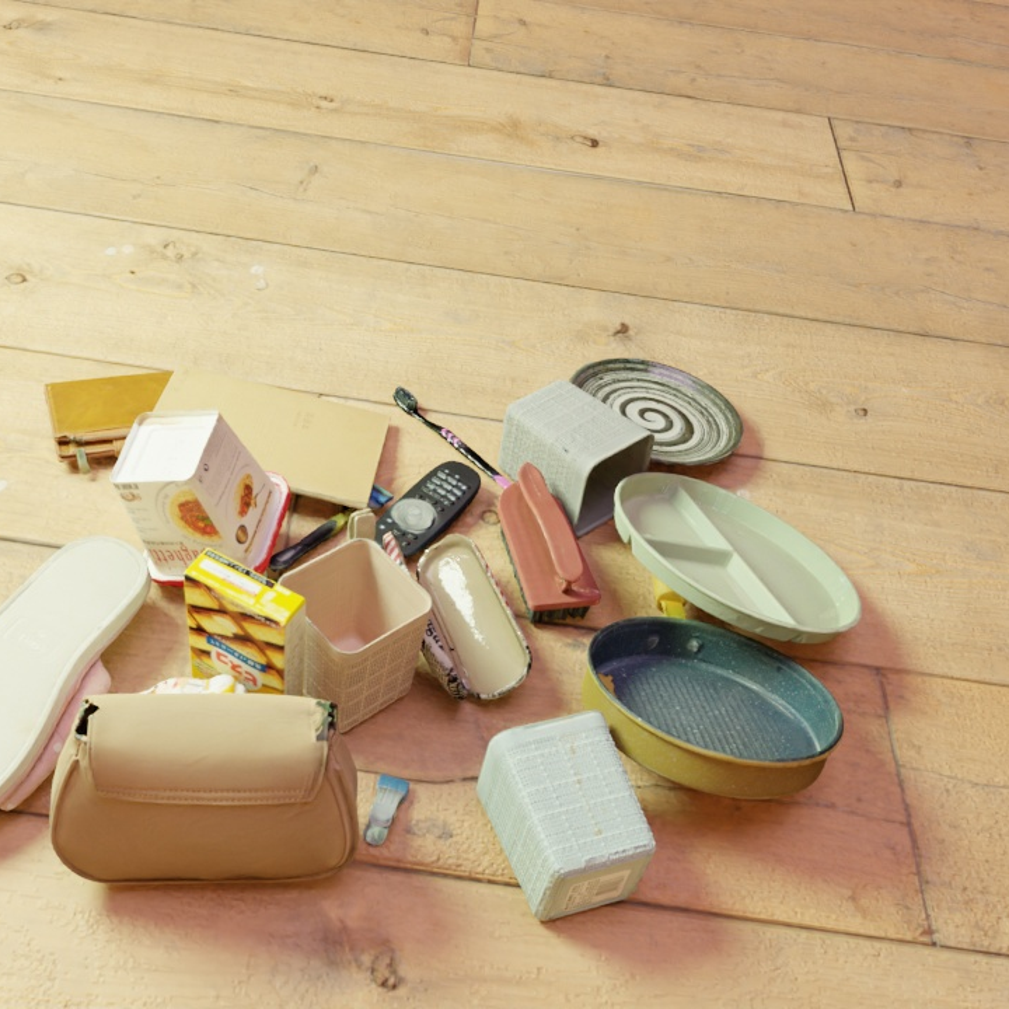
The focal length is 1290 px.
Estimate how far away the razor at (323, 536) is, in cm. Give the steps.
Edge pixels: (268, 573), (387, 489)
Physical span across the line of sight ≈ 12.7 cm
Apparent span = √((387 − 268)² + (573 − 489)²) = 146 px
Depth = focal length × physical span / apparent span = 1290 × 12.7 / 146 = 112.2 cm
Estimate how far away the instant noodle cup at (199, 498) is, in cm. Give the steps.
Edge pixels: (113, 488), (288, 488)
Physical span across the line of sight ≈ 14.2 cm
Apparent span = 288 − 113 = 175 px
Depth = focal length × physical span / apparent span = 1290 × 14.2 / 175 = 104.7 cm
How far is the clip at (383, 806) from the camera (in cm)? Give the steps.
Edge pixels: (394, 776), (376, 846)
Physical span across the line of sight ≈ 5.3 cm
Apparent span = √((394 − 376)² + (846 − 776)²) = 72 px
Depth = focal length × physical span / apparent span = 1290 × 5.3 / 72 = 95.0 cm
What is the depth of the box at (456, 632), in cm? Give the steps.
Edge pixels: (433, 544), (495, 700)
Physical span across the line of sight ≈ 13.5 cm
Apparent span = √((495 − 433)² + (700 − 544)²) = 168 px
Depth = focal length × physical span / apparent span = 1290 × 13.5 / 168 = 103.7 cm
